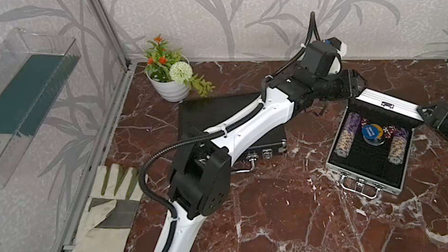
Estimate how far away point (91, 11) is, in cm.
106.1
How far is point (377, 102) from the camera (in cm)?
84.7
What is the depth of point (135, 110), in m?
1.10
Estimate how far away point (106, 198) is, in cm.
89.9
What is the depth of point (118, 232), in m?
0.85
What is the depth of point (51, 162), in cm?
88.7
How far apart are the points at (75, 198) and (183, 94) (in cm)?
41.3
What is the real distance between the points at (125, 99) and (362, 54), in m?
0.84
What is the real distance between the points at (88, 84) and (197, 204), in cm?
70.7
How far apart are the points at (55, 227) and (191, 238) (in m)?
0.51
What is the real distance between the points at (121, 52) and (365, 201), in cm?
93.7
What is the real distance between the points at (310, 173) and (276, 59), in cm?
46.4
